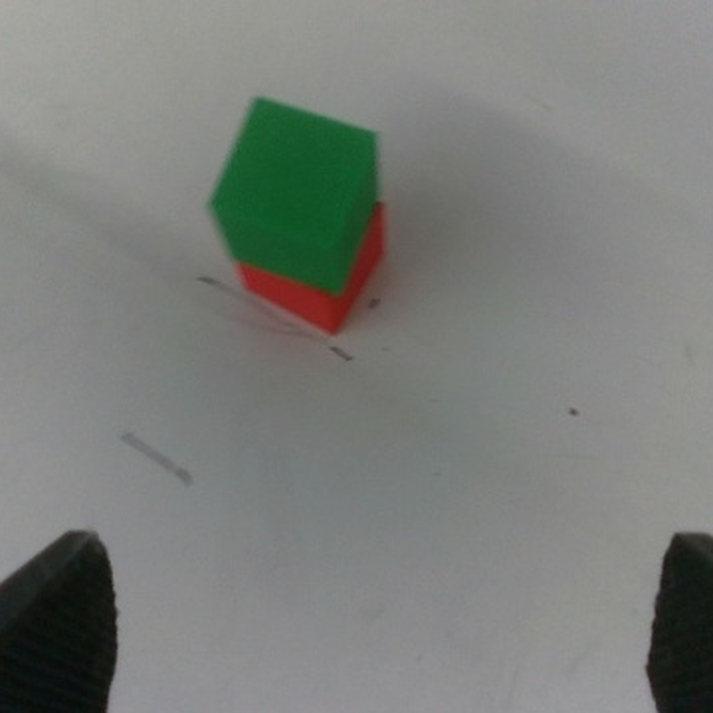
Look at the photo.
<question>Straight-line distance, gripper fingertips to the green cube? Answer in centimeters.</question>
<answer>Approx. 23 centimeters</answer>
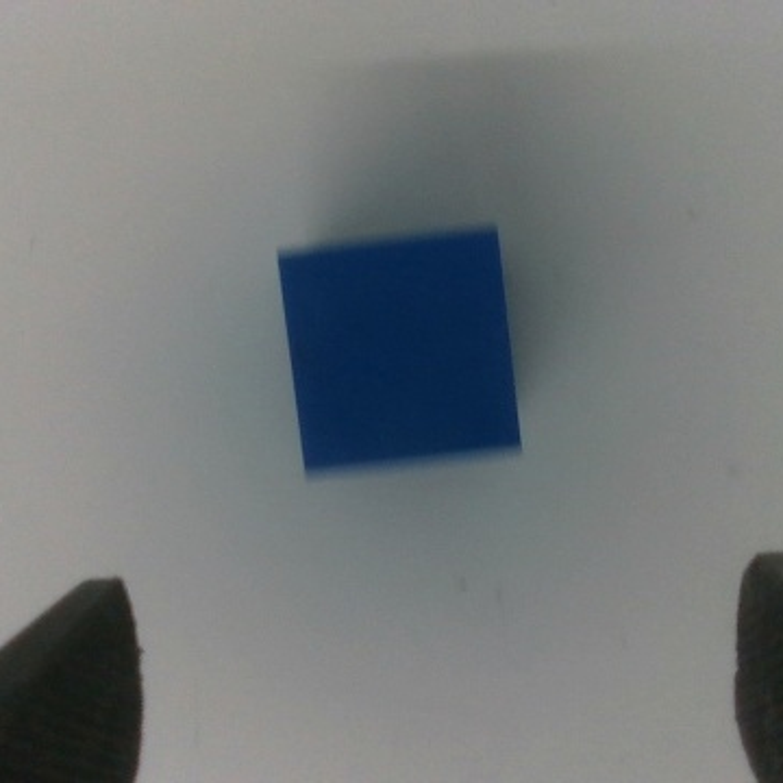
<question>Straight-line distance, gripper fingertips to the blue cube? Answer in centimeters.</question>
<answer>Approx. 11 centimeters</answer>
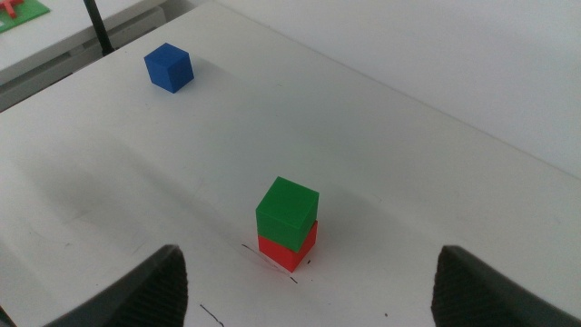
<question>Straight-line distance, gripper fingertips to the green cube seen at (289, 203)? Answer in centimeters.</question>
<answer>Approx. 30 centimeters</answer>
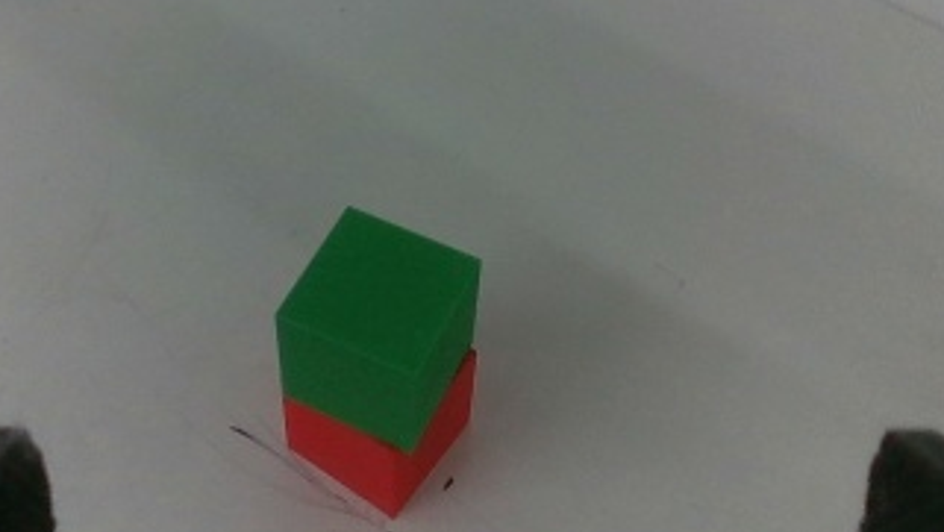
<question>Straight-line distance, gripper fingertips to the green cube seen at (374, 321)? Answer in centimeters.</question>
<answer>Approx. 29 centimeters</answer>
